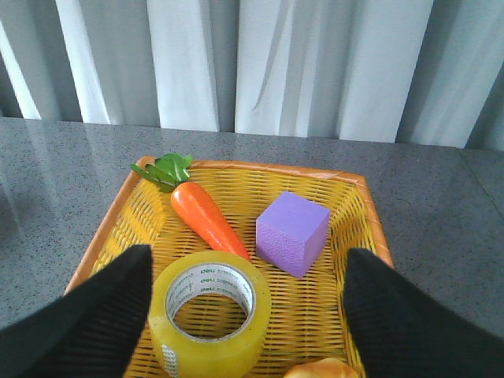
**Question:** Which way, left or right in the image, would the cube at pixel (291, 227) be shoved if the tape were pushed straight into it?
**Answer:** right

**Question:** If a divider were set up midway between the cube at pixel (291, 227) and the tape, which compartment would the cube at pixel (291, 227) end up in, from the camera's view: right or left?
**Answer:** right

**Question:** Would nudging the carrot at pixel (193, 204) a little to the left in the camera's view make the gap between the carrot and the gripper smaller or larger?
**Answer:** larger

**Question:** Judging by the camera image, is 'the gripper is not to the left of the carrot' false or true?
**Answer:** true

